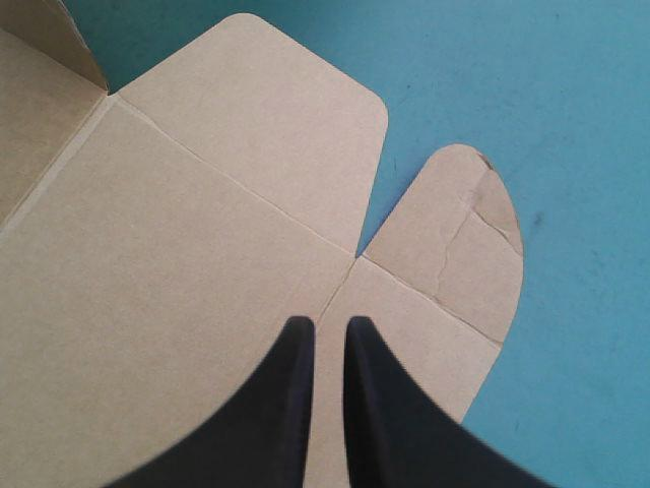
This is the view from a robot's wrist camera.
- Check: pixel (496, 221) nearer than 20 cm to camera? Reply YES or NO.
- NO.
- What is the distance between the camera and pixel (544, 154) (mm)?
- 324 mm.
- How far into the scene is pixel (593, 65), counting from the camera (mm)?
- 337 mm.
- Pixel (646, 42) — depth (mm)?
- 342 mm.
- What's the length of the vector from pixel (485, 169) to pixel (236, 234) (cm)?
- 16.2 cm.
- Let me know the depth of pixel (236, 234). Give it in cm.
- 30.2 cm.
